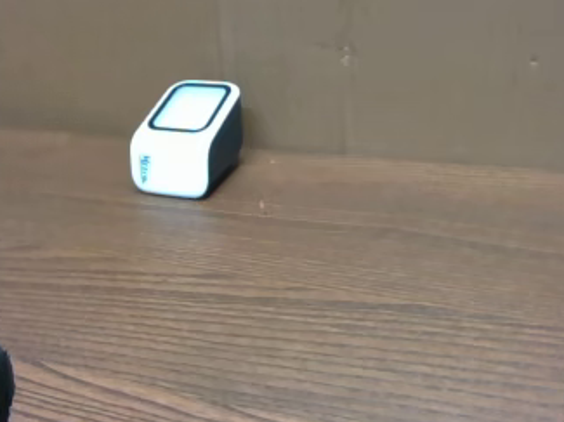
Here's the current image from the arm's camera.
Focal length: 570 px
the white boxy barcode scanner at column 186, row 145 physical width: 11.5 cm
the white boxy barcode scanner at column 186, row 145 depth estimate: 55.8 cm
